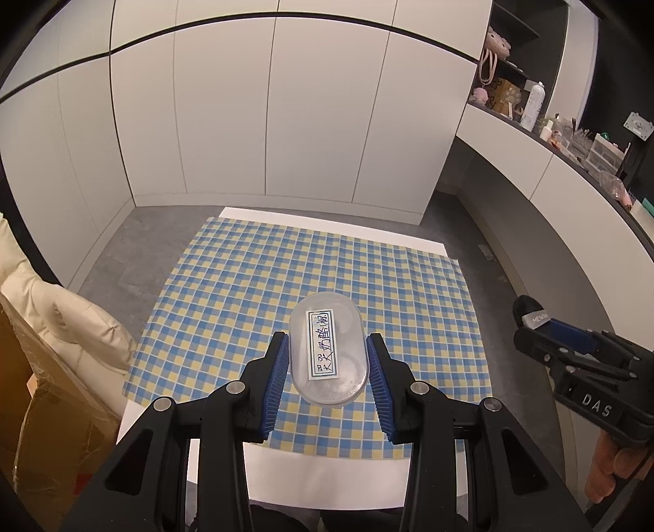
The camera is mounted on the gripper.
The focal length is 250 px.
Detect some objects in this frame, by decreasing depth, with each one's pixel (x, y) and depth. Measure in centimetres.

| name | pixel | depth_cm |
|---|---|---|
| white cabinet | [241, 107] | 89.7 |
| white cabinet | [422, 94] | 84.6 |
| white cabinet | [324, 76] | 81.0 |
| white cabinet | [524, 161] | 57.6 |
| checkered tablecloth | [237, 283] | 41.4 |

